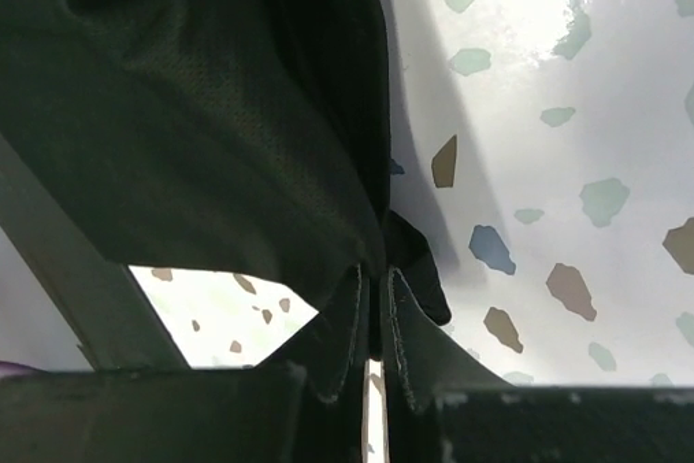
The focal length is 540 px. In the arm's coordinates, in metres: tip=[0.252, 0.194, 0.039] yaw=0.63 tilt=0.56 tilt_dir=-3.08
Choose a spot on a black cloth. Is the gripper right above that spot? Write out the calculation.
Black cloth: at (167, 40)
Where the gripper would land: (424, 219)
Offset right in the picture: about -0.032 m
Offset up in the picture: about 0.069 m
Picture right, in the arm's axes = (cos(yaw), sin(yaw)) = (cos(0.63), sin(0.63)) = (0.808, 0.589)
Picture up, in the arm's axes = (-sin(yaw), cos(yaw)) = (-0.589, 0.808)
Move = offset right * picture right + offset up * picture up = -0.032 * (0.808, 0.589) + 0.069 * (-0.589, 0.808) = (-0.066, 0.037) m
Target = tip + move = (0.252, 0.194) + (-0.066, 0.037) = (0.186, 0.231) m
Distance to move = sqrt((-0.066)^2 + 0.037^2) = 0.076 m
Lined up (within 0.02 m)? 0.076 >= 0.02, so no
